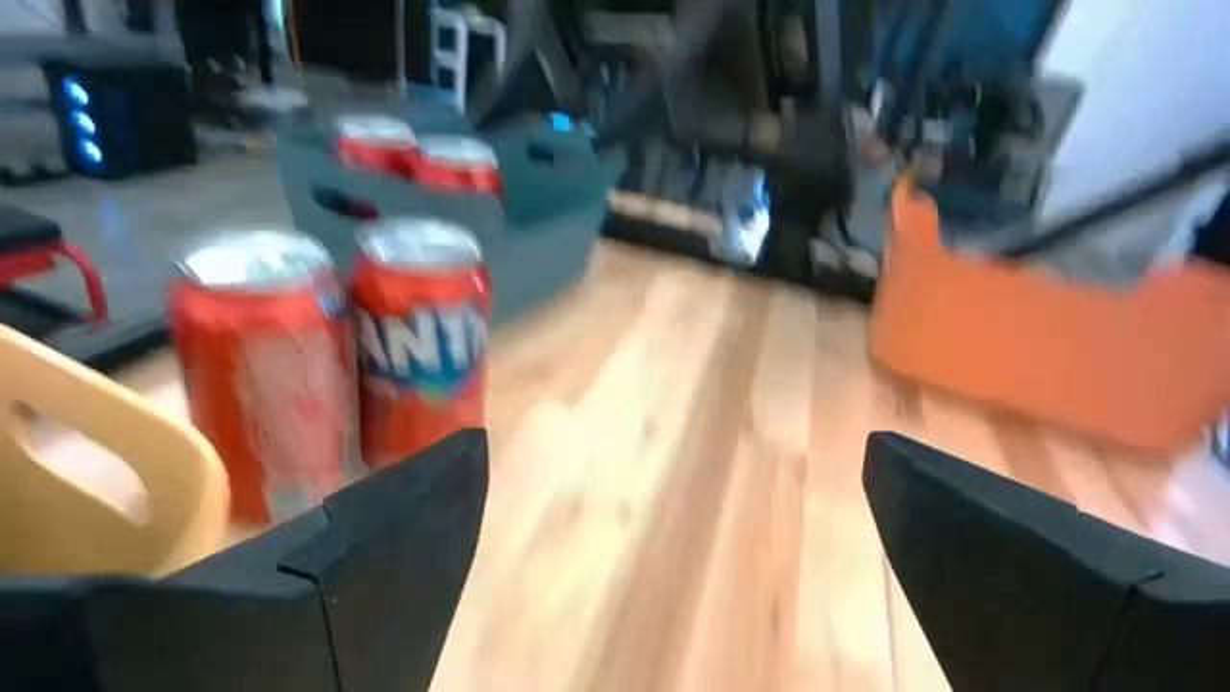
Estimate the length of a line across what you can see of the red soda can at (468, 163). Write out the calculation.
Actual size: about 5.7 cm
Edges: (416, 158), (498, 167)
Size in pixels = sqrt((498 - 416)^2 + (167 - 158)^2) = 82 px
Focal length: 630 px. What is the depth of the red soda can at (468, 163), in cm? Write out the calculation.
Distance = focal length * actual size / size in pixels = 630 * 5.7 / 82 = 43.8 cm
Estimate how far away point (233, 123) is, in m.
3.906
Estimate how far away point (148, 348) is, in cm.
38.7
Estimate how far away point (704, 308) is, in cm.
58.8
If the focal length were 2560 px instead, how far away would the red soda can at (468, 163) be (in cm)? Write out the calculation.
Distance = focal length * actual size / size in pixels = 2560 * 5.7 / 82 = 178.0 cm
